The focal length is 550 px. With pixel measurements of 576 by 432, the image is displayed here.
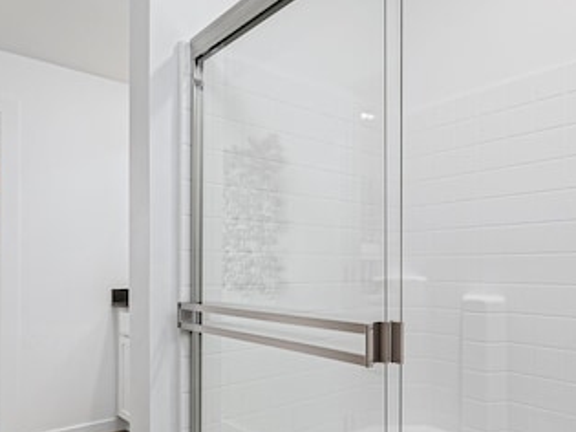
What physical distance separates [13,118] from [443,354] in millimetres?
2728

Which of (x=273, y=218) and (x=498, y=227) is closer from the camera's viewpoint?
(x=273, y=218)

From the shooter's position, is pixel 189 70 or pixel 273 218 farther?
pixel 189 70

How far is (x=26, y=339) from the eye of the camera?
10.8ft

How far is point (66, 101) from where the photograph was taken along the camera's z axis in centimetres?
356

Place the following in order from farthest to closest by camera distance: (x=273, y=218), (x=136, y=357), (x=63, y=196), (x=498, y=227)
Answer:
1. (x=63, y=196)
2. (x=498, y=227)
3. (x=136, y=357)
4. (x=273, y=218)

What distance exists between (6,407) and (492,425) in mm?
2698

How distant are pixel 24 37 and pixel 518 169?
2.65m

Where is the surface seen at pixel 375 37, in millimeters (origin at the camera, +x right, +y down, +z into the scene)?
(183, -358, 1143)

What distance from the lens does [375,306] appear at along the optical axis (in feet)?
3.50

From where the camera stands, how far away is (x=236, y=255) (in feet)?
4.90

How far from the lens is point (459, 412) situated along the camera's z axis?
75.4 inches

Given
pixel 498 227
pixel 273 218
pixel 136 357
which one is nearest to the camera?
pixel 273 218

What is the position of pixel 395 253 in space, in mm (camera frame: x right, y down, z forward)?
(226, 80, 1114)

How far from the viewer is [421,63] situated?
7.53ft

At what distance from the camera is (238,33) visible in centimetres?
153

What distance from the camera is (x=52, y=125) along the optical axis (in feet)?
11.5

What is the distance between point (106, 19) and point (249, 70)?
1744 millimetres

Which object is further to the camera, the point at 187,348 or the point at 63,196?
the point at 63,196

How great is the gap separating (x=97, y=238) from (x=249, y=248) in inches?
95.8

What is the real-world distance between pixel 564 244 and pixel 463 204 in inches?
17.2

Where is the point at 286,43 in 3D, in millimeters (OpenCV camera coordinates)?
(2, -415, 1393)

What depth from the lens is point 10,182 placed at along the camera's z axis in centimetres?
329
